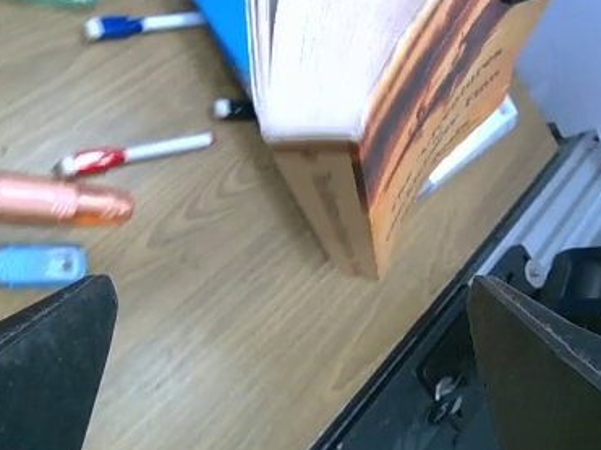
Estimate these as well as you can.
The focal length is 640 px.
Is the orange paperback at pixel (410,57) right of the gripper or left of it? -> Right
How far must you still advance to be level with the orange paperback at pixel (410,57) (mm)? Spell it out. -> Twenty-four millimetres
